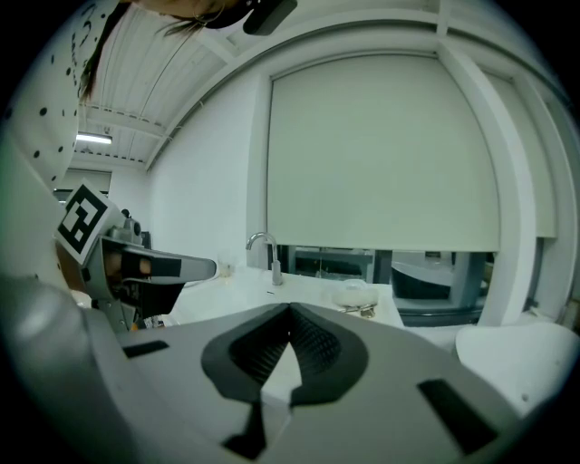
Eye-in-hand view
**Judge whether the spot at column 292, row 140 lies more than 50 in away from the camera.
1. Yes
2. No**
2. No

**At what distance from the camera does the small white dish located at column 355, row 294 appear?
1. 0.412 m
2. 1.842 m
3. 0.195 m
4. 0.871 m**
1. 0.412 m

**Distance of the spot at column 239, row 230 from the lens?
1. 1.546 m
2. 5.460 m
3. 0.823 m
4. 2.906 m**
3. 0.823 m

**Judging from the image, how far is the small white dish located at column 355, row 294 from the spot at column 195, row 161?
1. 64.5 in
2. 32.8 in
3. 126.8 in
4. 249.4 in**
1. 64.5 in

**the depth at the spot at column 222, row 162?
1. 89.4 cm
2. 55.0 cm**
1. 89.4 cm

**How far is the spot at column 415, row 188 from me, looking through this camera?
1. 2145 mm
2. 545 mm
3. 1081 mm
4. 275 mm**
2. 545 mm

